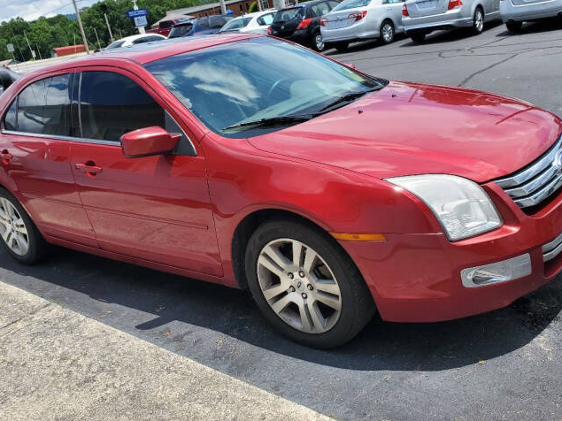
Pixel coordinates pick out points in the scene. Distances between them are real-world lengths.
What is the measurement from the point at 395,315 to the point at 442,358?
317mm

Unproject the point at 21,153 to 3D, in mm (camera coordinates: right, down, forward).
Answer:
(-1878, -414, 4803)

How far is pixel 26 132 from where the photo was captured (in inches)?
191

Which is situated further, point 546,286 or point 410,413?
point 546,286

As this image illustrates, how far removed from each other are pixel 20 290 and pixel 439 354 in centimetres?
308

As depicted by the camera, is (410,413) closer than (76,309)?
Yes

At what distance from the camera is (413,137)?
3213mm

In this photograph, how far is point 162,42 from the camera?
186 inches

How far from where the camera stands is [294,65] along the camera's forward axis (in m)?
4.35

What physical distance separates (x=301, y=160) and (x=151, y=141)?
34.1 inches

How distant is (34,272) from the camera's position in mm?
5290

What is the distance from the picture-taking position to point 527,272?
2954mm

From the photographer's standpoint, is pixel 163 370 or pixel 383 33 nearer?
pixel 163 370

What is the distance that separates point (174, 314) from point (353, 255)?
1.55 meters

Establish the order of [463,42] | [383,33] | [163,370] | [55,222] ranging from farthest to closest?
[383,33], [463,42], [55,222], [163,370]

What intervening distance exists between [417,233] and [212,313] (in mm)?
1626

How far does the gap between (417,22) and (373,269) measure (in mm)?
14257

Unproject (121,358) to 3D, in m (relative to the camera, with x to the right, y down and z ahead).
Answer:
(-0.85, 0.79, 3.56)

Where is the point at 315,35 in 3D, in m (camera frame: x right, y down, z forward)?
(1.06, -5.36, 20.18)

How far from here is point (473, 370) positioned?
9.78ft

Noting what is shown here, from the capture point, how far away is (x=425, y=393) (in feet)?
9.42

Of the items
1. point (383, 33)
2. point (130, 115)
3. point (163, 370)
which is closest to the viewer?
point (163, 370)

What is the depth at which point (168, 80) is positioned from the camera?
12.7ft
